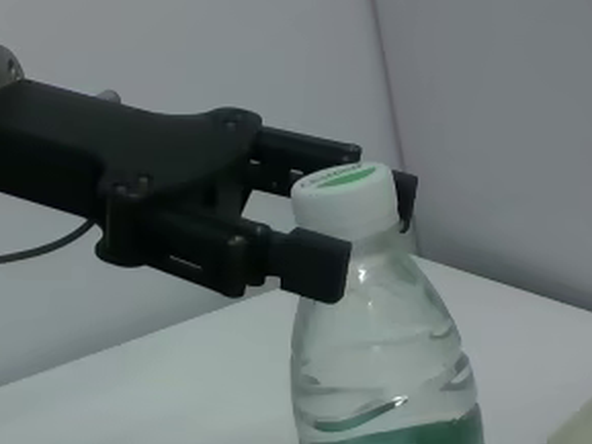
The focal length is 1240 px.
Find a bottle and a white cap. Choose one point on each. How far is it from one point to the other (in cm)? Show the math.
Bottle: pixel (384, 391), depth ≈ 37.5 cm
White cap: pixel (353, 203), depth ≈ 36.6 cm
Difference in the image plane ≈ 5.7 cm
Depth difference = 37.5 − 36.6 = 0.9 cm
Total distance = √(difference in the image plane² + depth difference²) = √(5.7² + 0.9²) = 5.8 cm
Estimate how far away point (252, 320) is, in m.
0.835
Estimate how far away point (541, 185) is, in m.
0.735
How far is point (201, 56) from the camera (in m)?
0.831
